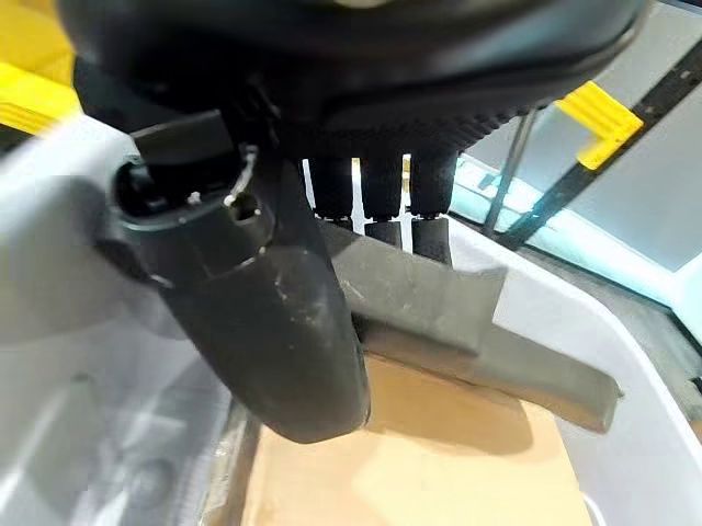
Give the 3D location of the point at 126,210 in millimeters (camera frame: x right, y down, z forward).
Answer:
(-35, -9, 52)

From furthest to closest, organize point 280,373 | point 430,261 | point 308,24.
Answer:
point 430,261
point 280,373
point 308,24

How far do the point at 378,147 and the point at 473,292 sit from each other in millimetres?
46

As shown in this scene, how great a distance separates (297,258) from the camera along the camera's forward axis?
0.197 ft

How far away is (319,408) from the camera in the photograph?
0.07 m

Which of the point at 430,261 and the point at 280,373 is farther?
the point at 430,261

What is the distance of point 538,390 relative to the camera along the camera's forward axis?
0.10 m

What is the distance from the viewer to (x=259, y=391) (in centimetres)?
7.0

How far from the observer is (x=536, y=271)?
0.27 metres

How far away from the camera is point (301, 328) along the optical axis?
0.207 ft

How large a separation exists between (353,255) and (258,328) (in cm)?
3.1

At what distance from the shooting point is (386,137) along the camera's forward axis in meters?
0.07

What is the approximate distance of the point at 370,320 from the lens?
79 millimetres

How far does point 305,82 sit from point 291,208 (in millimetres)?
21

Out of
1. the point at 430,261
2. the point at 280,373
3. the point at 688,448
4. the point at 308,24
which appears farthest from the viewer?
the point at 688,448

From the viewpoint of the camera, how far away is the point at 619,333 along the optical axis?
254 millimetres

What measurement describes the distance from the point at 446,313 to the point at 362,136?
0.05 metres

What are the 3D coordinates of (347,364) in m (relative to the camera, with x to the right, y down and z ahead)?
(-0.001, 0.021, 0.073)

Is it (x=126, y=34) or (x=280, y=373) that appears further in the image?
(x=280, y=373)

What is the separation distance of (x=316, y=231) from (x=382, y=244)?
26mm

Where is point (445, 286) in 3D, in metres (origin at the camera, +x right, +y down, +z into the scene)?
(0.026, 0.004, 0.088)

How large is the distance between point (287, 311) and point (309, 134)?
35 mm

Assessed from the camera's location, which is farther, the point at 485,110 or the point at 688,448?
the point at 688,448
